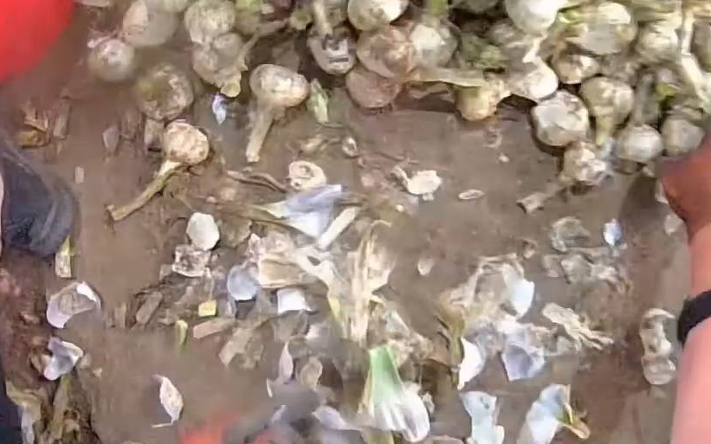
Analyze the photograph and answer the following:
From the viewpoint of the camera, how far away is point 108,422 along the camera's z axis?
475 millimetres

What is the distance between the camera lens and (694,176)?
14.63 inches

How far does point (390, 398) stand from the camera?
0.449m

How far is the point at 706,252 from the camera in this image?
0.334m

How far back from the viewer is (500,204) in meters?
0.486

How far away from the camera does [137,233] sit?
0.480 m

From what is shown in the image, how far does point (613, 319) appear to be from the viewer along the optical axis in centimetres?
49.3

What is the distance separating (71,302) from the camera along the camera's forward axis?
469 mm

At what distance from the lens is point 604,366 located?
498 millimetres
